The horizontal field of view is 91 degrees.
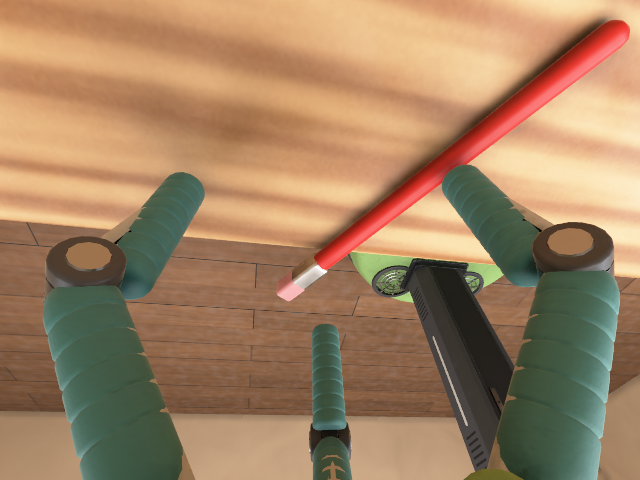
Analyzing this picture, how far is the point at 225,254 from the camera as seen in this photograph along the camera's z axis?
117.3 cm

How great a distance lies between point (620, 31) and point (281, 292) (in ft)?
0.502

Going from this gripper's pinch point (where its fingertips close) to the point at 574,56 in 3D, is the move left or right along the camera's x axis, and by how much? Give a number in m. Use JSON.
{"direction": "right", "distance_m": 0.078}

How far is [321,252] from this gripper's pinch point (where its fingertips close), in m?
0.017

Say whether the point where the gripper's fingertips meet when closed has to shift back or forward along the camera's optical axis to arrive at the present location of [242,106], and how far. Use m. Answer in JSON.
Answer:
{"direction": "back", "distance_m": 0.021}

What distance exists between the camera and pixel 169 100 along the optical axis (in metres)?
0.106

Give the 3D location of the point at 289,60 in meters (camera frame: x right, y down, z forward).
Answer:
(-0.010, -0.058, 0.101)

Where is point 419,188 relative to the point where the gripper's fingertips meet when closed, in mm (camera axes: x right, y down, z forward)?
(37, -23, -7)

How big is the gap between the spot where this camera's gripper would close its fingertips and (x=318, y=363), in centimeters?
5.6

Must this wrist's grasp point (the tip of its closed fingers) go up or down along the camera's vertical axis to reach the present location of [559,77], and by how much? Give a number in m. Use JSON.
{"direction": "up", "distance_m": 0.055}

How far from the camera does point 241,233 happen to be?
0.143 m

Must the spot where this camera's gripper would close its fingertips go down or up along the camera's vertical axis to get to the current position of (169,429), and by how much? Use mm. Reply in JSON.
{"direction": "down", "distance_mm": 30}

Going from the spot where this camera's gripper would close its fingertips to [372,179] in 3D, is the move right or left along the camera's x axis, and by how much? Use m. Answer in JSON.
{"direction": "right", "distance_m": 0.020}

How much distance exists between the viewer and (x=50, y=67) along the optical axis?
9.9 centimetres

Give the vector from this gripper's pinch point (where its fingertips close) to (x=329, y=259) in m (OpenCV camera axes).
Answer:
(0.003, 0.006, 0.014)

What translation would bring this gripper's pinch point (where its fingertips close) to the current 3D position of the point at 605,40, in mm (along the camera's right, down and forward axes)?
(84, -63, -35)

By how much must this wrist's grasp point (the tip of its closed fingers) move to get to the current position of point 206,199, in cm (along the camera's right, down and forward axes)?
(-4.9, -2.0, 0.1)

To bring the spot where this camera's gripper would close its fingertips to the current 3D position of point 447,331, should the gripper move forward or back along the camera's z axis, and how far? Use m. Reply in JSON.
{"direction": "forward", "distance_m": 0.609}
